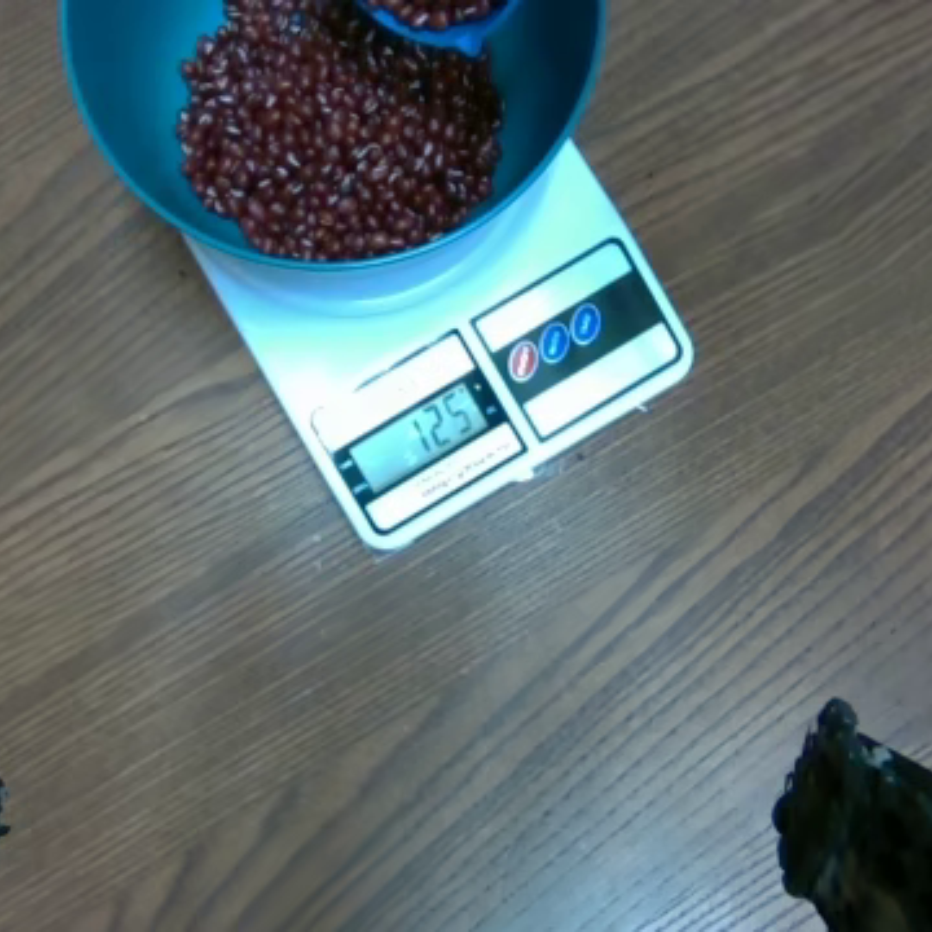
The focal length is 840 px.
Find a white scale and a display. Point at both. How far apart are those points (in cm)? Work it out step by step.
White scale: at (451, 361), depth ≈ 33.1 cm
Display: at (446, 423), depth ≈ 33.2 cm
Difference in the image plane ≈ 2.4 cm
Depth difference = 33.2 - 33.1 = 0.1 cm
Distance = sqrt(difference in the image plane^2 + depth difference^2) = sqrt(2.4^2 + 0.1^2) = 2.4 cm
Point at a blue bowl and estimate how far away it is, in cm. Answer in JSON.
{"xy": [130, 37], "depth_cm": 28.8}
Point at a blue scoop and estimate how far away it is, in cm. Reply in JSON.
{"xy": [464, 37], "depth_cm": 25.1}
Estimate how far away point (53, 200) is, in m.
0.358
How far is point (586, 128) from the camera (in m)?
0.357
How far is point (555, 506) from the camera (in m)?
0.346
